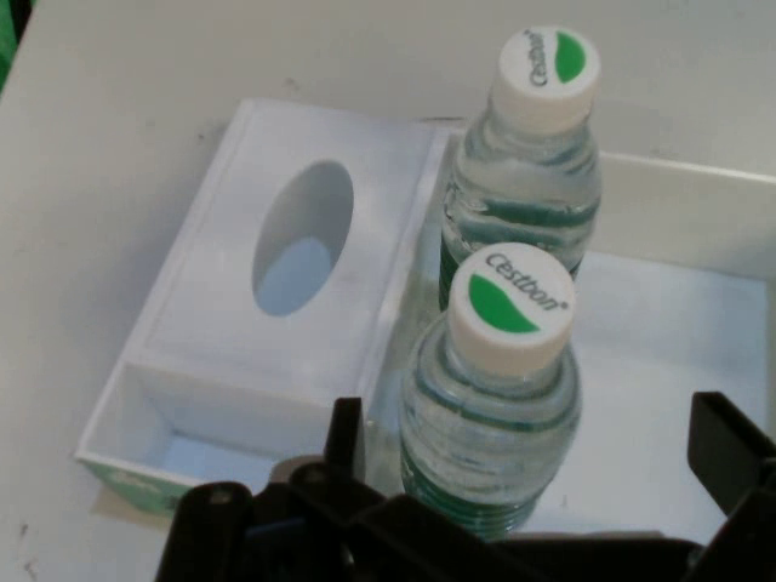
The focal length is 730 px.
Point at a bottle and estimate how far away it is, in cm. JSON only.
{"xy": [491, 400], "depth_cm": 20.1}
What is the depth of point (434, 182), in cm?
34.1
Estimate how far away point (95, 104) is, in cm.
49.0
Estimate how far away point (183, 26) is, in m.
0.527
